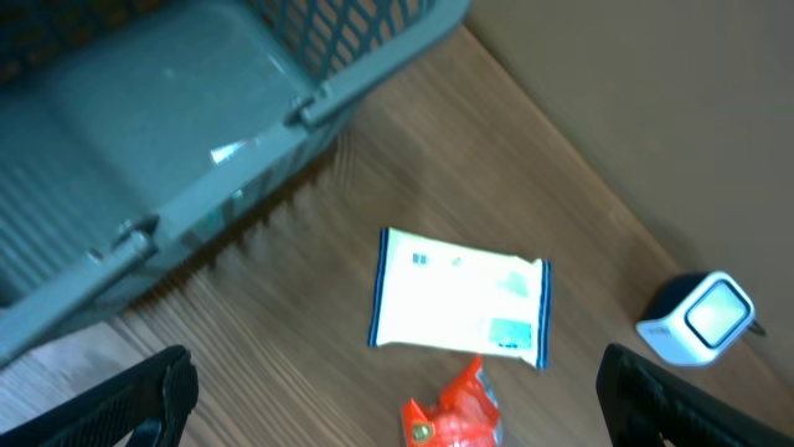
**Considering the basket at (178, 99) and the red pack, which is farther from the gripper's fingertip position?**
basket

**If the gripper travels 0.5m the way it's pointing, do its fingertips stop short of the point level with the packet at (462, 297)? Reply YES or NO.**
NO

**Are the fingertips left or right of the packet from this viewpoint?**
left

